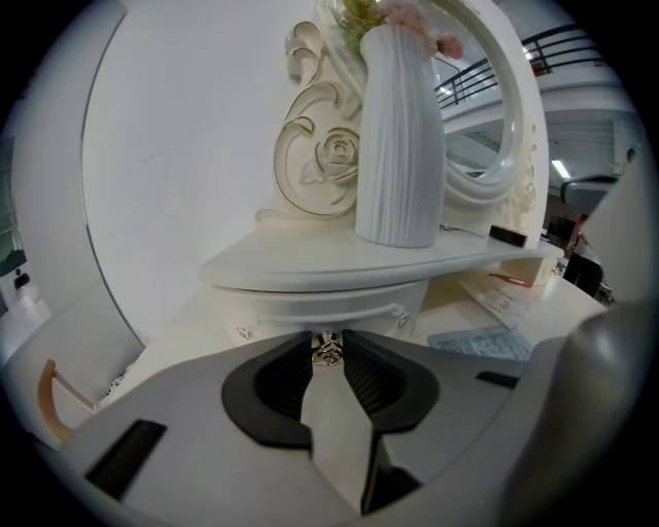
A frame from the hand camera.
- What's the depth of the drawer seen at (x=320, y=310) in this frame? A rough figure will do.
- Approximately 10cm.
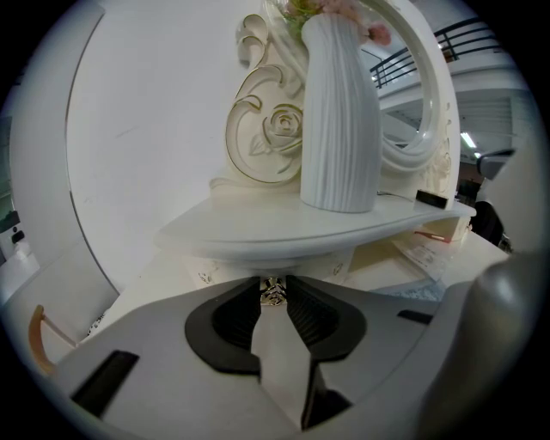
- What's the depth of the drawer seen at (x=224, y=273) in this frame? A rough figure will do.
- Approximately 10cm.
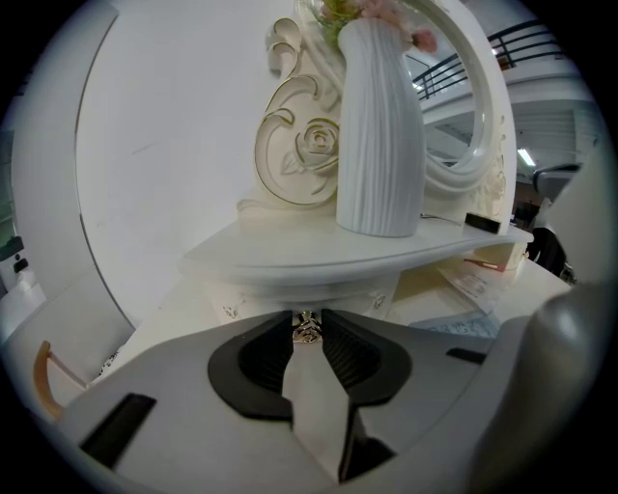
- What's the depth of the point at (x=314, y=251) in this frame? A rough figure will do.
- Approximately 11cm.
